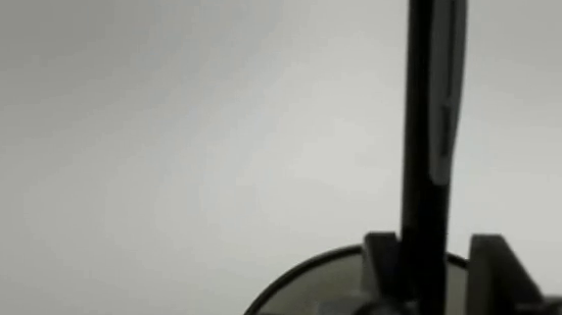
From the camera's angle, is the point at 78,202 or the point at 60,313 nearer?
the point at 60,313

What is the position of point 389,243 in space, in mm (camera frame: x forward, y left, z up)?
(158, -23, -18)

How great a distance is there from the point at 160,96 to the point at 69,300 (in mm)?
101

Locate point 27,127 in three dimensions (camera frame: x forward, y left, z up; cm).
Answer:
(32.3, 10.7, 1.2)

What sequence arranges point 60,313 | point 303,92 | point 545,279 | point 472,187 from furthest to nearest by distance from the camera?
point 303,92
point 472,187
point 545,279
point 60,313

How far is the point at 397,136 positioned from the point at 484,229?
5.7 centimetres

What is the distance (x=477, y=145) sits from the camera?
13.16 inches

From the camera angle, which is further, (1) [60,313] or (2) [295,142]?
(2) [295,142]

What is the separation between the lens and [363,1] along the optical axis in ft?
1.234

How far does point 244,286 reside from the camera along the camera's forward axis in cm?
29.0

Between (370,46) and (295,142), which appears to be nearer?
(295,142)

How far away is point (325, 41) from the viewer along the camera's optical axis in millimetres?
360

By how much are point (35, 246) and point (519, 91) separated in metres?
0.226

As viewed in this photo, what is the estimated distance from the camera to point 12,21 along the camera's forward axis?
354 mm

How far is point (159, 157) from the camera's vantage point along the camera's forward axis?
12.58 inches

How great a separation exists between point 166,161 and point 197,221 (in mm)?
32

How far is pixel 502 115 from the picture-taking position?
0.344 m

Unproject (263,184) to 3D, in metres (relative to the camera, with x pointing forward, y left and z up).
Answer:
(0.316, 0.007, -0.011)

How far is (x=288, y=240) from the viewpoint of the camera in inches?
11.89

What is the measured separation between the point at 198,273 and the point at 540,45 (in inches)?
8.05

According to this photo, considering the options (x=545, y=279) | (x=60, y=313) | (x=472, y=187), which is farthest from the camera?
(x=472, y=187)

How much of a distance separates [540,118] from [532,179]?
3.5cm

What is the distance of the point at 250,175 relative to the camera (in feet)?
1.042
